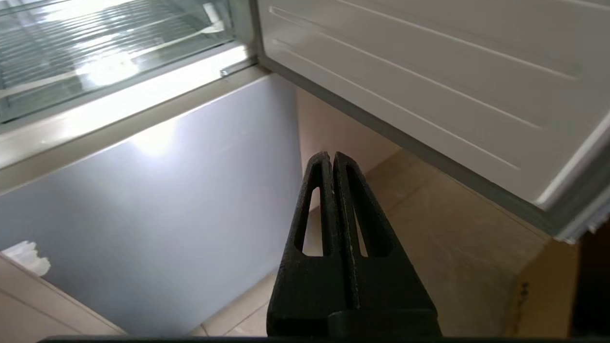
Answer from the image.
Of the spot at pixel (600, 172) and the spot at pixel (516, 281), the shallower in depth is the spot at pixel (600, 172).
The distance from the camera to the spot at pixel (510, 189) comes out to 33.9 centimetres.
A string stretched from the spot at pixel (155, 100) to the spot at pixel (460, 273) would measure 114.2 centimetres.
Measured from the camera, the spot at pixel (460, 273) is 114.8 centimetres away.
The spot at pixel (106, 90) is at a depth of 54.9 centimetres.
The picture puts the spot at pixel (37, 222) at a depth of 51.8 centimetres.
